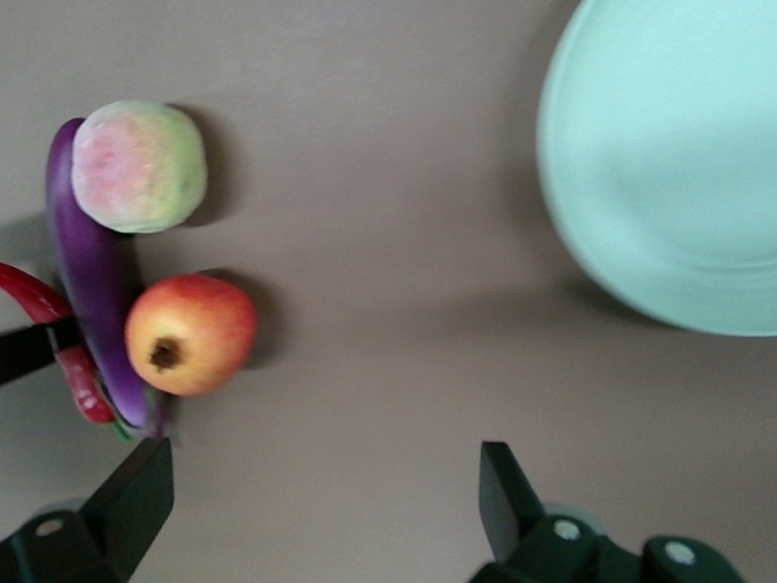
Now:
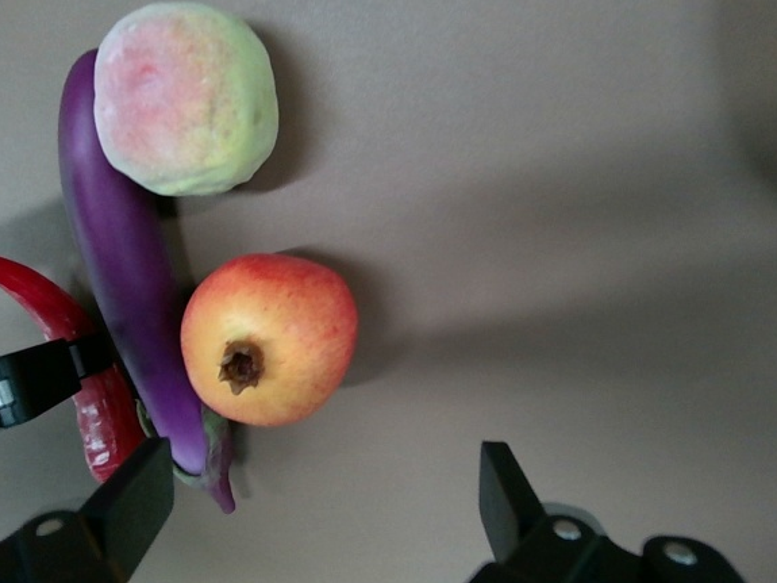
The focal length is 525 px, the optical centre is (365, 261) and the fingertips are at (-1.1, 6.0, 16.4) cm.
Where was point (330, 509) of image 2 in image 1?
[239, 457]
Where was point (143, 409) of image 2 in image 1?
[101, 377]
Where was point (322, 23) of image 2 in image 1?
[241, 113]
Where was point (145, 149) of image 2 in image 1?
[106, 207]
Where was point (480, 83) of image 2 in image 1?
[353, 162]
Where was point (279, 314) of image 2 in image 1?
[192, 322]
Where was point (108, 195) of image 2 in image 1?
[81, 226]
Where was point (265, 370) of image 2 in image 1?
[181, 359]
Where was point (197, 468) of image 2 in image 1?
[139, 423]
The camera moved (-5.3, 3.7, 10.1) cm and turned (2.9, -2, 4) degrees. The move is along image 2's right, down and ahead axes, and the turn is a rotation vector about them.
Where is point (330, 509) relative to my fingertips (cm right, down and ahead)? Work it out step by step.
Match in image 1: (239, 457)
Lens distortion: small
Without the rotation = (239, 457) rotated by (-2.9, 2, -4) degrees = (271, 494)
Disparity in x = 271 - 330 = -59 px
Pixels from centre = 271 - 365 = -94 px
Depth = (focal length * move right - pixels from centre * move ahead) / disparity = (525 * (-5.3) - (-94) * 10.1) / (-59) = (-2782.5 - (-949.4)) / (-59) = -1833.1 / (-59) = 31.1 cm
Right of the camera = (x - centre x) * depth / focal length = (330 - 365) * 31.1 / 525 = -2.1 cm
Down from the camera = (y - centre y) * depth / focal length = (509 - 261) * 31.1 / 525 = 14.7 cm
From the fingertips = (right, down, depth) - fingertips = (-2.1, 14.7, 31.1) - (-1.1, 6.0, 16.4) = (-1.0, 8.7, 14.7) cm
Between the fingers? no
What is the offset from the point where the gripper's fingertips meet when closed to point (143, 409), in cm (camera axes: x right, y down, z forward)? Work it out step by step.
Match in image 1: (101, 377)
Lens distortion: small, but the point shifts too little to triangulate reliably
Depth ≈ 28.9 cm
Right of the camera = (x - centre x) * depth / focal length = (143 - 365) * 28.9 / 525 = -12.2 cm
Down from the camera = (y - centre y) * depth / focal length = (409 - 261) * 28.9 / 525 = 8.1 cm
From the fingertips = (right, down, depth) - fingertips = (-12.2, 8.1, 28.9) - (-1.1, 6.0, 16.4) = (-11.1, 2.1, 12.5) cm
Between the fingers? no
